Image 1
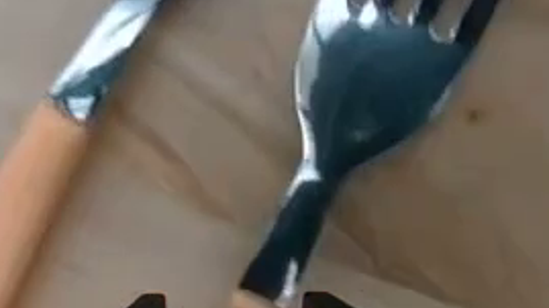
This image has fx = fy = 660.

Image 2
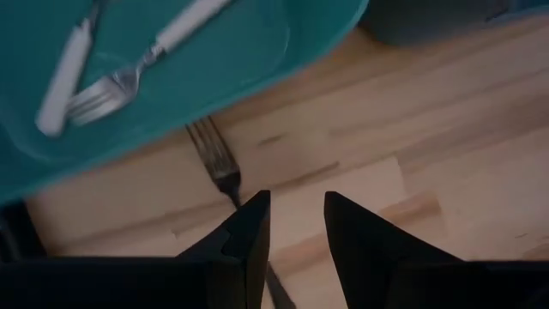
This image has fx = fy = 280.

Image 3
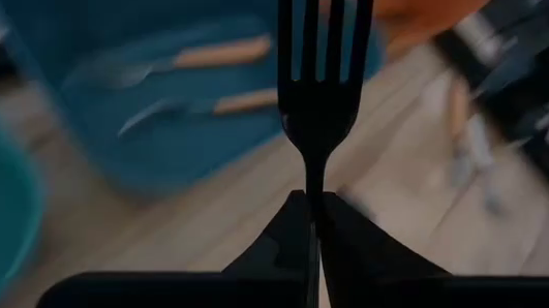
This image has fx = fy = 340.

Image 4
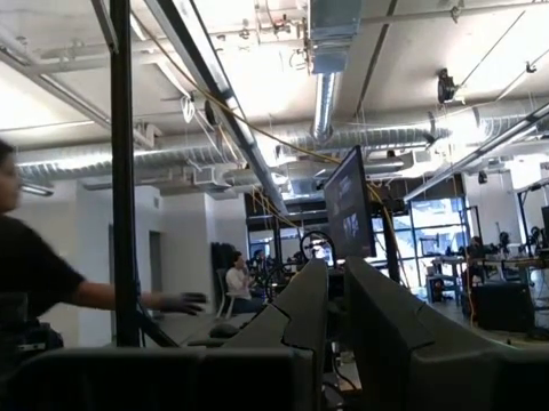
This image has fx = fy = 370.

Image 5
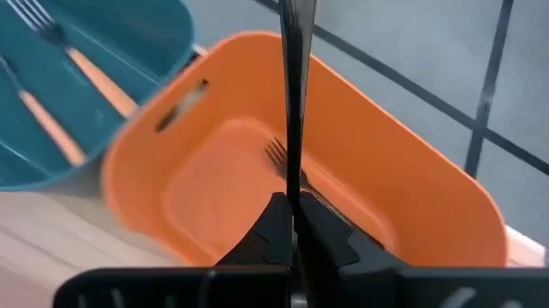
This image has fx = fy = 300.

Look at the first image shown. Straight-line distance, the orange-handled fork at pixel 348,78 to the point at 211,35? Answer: 23 mm
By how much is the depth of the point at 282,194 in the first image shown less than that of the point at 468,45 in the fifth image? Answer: 1712 mm
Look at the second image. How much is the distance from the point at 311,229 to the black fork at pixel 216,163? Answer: 99 mm
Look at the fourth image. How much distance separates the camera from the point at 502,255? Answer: 4607 mm
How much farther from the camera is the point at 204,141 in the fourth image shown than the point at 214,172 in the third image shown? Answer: 4423 mm
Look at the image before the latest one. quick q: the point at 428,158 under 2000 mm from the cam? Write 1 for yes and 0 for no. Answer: 0
